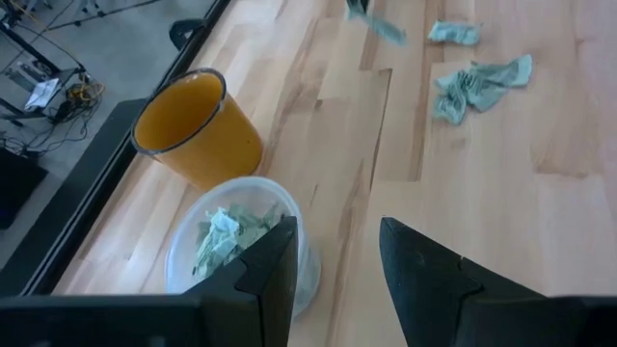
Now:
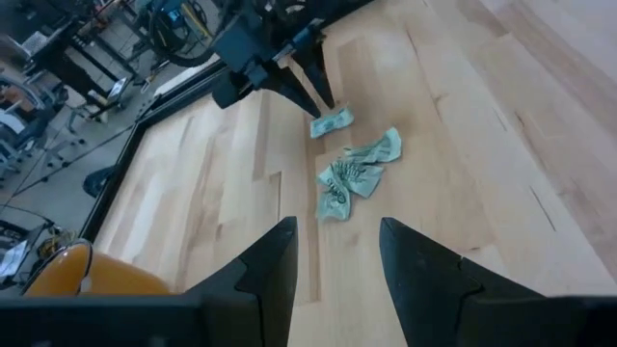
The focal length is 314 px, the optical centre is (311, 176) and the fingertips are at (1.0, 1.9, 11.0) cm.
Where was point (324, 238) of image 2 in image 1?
[432, 132]
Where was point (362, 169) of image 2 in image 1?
[485, 85]
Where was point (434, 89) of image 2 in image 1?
[579, 31]
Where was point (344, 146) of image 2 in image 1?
[469, 60]
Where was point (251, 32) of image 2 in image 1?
out of view
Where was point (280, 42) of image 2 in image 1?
out of view
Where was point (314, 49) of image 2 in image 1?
out of view
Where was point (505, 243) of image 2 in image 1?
[613, 177]
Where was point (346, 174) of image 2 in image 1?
[468, 85]
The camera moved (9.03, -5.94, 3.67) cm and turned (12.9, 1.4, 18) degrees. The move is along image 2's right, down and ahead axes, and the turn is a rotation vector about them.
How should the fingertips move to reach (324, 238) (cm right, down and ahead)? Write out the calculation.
Same point in image 1: (432, 132)
Lens distortion: small
Corrected for the turn = (432, 132) rotated by (-12.9, -1.4, -18) degrees = (413, 169)
Shift in x = 413 - 324 = 89 px
Pixels from centre = 413 - 311 = 102 px
Depth = (focal length × move right - pixels from centre × move ahead) / shift = (314 × 9.03 - 102 × 3.67) / 89 = (2835.42 - 374.34) / 89 = 2461.08 / 89 = 27.7 cm
Right of the camera = (x - centre x) × depth / focal length = (324 - 311) × 27.7 / 314 = 1.1 cm
Down from the camera = (y - centre y) × depth / focal length = (238 - 176) × 27.7 / 314 = 5.5 cm
From the fingertips = (right, down, depth) - fingertips = (1.1, 5.5, 27.7) - (1.0, 1.9, 11.0) = (0.1, 3.6, 16.7) cm
Between the fingers? no
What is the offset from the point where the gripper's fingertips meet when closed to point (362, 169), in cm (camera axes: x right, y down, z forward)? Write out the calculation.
Same point in image 1: (485, 85)
Lens distortion: small
Corrected for the turn = (485, 85) rotated by (-12.9, -1.4, -18) degrees = (443, 113)
Shift in x = 443 - 362 = 81 px
Pixels from centre = 443 - 311 = 132 px
Depth = (focal length × move right - pixels from centre × move ahead) / shift = (314 × 9.03 - 132 × 3.67) / 81 = (2835.42 - 484.44) / 81 = 2350.98 / 81 = 29.0 cm
Right of the camera = (x - centre x) × depth / focal length = (362 - 311) × 29.0 / 314 = 4.7 cm
Down from the camera = (y - centre y) × depth / focal length = (169 - 176) × 29.0 / 314 = -0.6 cm
From the fingertips = (right, down, depth) - fingertips = (4.7, -0.6, 29.0) - (1.0, 1.9, 11.0) = (3.7, -2.5, 18.0) cm
Between the fingers? no
